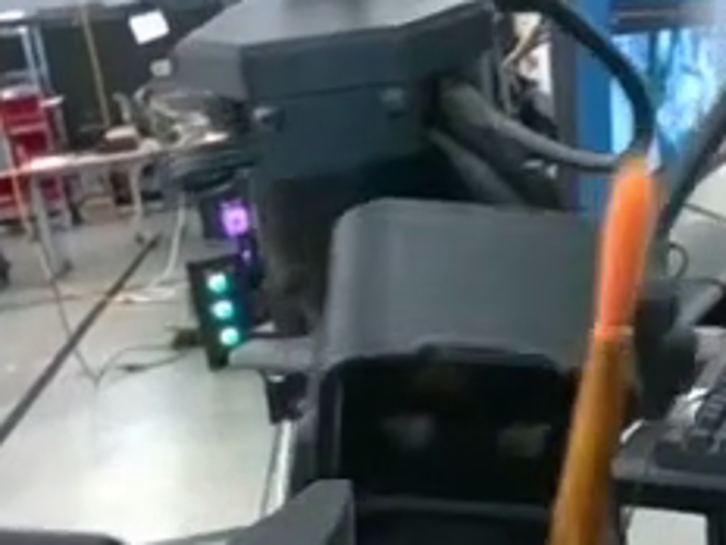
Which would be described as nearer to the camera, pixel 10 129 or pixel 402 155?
pixel 402 155

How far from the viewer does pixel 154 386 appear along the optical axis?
13.818ft

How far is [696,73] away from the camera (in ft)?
3.827

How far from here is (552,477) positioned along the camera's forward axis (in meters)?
0.175

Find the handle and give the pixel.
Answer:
(586, 405)

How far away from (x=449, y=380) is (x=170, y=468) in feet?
10.897

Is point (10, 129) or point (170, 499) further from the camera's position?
point (10, 129)

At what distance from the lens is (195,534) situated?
2872 millimetres

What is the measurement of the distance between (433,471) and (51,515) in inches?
125.49

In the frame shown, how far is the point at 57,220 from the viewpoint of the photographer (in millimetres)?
6242

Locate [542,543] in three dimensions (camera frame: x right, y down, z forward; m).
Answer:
(0.033, 0.049, 0.180)

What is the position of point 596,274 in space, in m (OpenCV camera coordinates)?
(0.038, 0.000, 0.162)

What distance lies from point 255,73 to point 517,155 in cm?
5.9

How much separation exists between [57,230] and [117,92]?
1039 mm

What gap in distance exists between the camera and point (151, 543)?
2.880 meters

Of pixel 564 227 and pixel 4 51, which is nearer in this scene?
pixel 564 227

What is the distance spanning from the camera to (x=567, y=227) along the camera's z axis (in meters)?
0.167

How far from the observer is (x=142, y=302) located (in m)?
5.495
